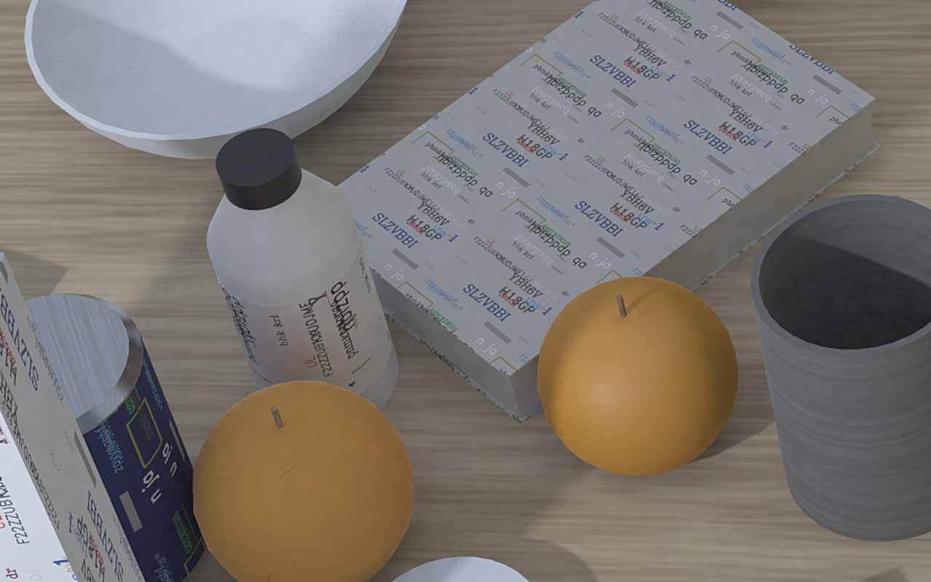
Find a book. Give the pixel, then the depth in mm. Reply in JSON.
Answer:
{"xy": [598, 177], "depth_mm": 1331}

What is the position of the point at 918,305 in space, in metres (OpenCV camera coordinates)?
(0.167, 0.005, 1.224)

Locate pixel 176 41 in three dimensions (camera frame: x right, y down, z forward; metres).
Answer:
(-0.128, -0.110, 1.469)

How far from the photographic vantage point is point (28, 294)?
4.554ft

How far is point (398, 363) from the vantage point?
4.340 feet

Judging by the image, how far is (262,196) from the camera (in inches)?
48.25

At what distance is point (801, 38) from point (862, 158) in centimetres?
7.8

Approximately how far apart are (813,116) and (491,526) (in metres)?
0.218

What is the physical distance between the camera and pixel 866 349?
1.143m

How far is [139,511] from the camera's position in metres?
1.225

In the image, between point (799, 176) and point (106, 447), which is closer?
point (106, 447)

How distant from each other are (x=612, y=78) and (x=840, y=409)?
0.249 metres

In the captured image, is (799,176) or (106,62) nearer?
(799,176)

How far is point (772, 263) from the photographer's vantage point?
1190 millimetres

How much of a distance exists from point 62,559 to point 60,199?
0.401m

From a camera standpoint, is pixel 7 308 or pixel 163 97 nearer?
pixel 7 308

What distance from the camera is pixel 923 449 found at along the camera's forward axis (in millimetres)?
1184

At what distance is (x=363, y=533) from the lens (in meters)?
1.207
